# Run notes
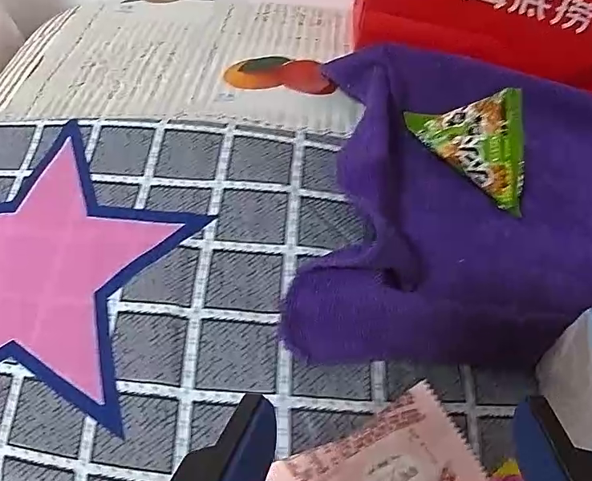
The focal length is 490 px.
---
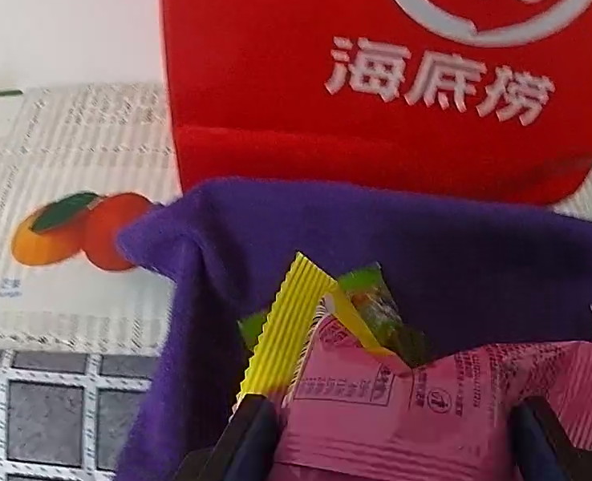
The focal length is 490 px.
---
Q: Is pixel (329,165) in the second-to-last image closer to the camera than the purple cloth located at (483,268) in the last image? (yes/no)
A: no
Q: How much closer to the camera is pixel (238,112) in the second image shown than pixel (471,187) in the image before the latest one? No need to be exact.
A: 3in
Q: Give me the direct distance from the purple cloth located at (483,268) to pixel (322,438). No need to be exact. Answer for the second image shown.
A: 6in
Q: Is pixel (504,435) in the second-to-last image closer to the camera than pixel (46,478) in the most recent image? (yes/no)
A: no
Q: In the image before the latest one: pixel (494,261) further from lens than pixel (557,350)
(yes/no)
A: yes
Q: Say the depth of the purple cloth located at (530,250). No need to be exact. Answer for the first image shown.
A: 10in
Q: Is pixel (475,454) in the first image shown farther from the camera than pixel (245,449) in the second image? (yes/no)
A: yes
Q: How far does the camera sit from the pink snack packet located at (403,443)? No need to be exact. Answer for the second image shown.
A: 4in
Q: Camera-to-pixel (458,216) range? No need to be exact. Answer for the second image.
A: 9in
